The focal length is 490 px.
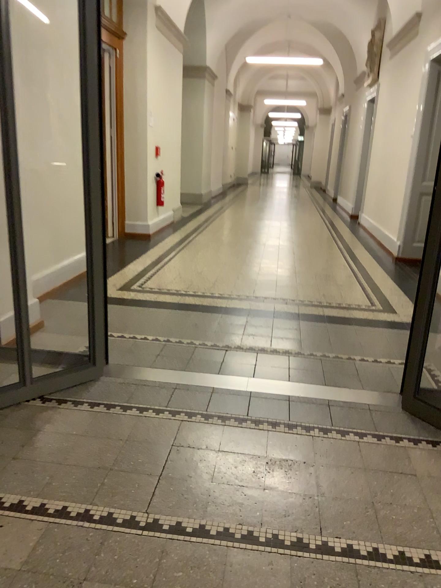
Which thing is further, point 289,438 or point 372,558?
point 289,438

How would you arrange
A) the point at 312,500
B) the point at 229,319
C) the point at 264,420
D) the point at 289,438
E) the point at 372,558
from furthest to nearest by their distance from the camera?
the point at 229,319 → the point at 264,420 → the point at 289,438 → the point at 312,500 → the point at 372,558

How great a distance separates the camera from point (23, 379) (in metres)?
2.45

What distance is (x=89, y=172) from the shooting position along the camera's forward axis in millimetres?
2369

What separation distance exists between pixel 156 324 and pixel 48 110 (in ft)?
6.23

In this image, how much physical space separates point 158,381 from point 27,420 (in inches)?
27.7

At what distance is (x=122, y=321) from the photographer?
3.60 m

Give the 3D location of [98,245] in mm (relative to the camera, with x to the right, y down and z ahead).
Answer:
(-612, -211, 2465)

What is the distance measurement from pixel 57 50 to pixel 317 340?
307 cm

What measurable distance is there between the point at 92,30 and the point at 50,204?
1444mm

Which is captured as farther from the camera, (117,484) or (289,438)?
(289,438)

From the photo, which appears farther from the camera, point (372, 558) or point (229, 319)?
point (229, 319)

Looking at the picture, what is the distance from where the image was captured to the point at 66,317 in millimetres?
3275

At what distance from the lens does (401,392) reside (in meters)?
2.49

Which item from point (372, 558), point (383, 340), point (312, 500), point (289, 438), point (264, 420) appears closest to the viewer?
point (372, 558)

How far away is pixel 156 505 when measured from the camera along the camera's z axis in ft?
5.67

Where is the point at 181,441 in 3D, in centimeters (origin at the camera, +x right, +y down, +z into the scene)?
(-17, 67, 212)

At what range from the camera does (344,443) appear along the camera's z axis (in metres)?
2.16

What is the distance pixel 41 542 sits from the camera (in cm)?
155

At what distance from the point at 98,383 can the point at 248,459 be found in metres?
0.98

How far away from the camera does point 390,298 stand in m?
4.49

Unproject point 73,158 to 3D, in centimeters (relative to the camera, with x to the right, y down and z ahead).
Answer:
(-128, -113, 428)

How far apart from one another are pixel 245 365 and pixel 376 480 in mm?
1152
